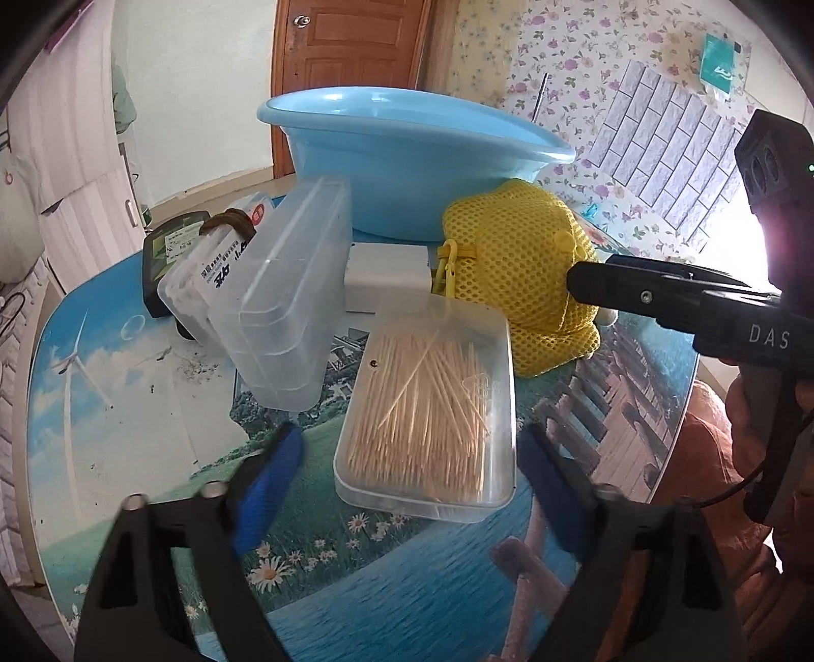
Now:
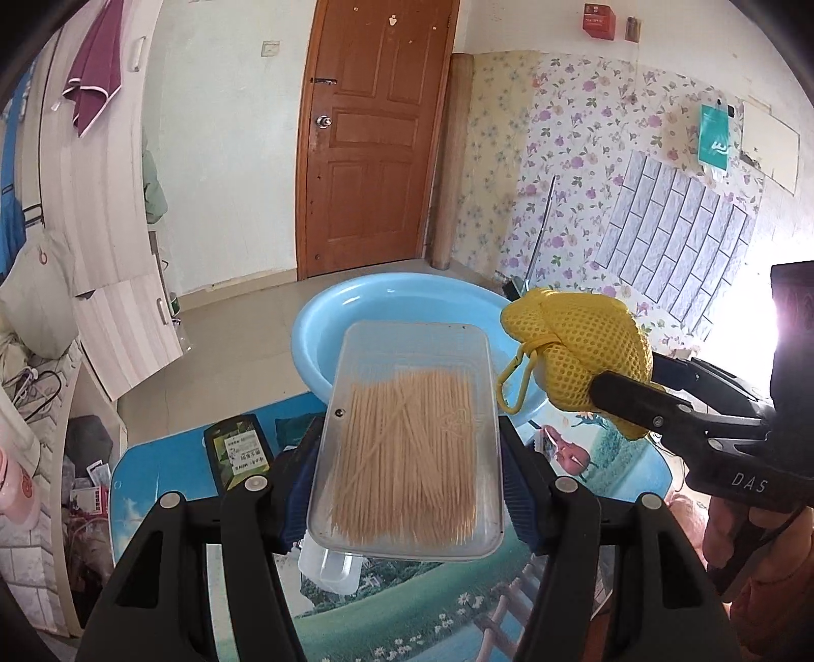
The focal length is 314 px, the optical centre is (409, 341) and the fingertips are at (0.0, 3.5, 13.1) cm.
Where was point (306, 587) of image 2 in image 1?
[239, 408]
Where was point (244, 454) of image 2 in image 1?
[185, 243]
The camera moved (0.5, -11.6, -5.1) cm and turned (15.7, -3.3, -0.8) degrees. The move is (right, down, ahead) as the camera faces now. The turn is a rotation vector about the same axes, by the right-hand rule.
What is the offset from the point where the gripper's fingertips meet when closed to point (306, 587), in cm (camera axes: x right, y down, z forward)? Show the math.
Same point in image 1: (239, 408)
Lens distortion: too large to triangulate
Estimated depth: about 16.5 cm
Right of the camera: about -7.4 cm
Down from the camera: about 17.8 cm
Offset = (right, down, depth) - fingertips = (-7.4, 17.8, 16.5) - (0.0, 3.5, 13.1) = (-7.4, 14.3, 3.4) cm
If I closed now, would that point be between the fingertips? no
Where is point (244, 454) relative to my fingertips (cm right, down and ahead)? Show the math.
Same point in image 1: (185, 243)
Lens distortion: too large to triangulate
Estimated depth: about 22.9 cm
Right of the camera: about -14.1 cm
Down from the camera: about 9.7 cm
Offset = (right, down, depth) - fingertips = (-14.1, 9.7, 22.9) - (0.0, 3.5, 13.1) = (-14.1, 6.2, 9.8) cm
If I closed now, would that point be between the fingertips? no
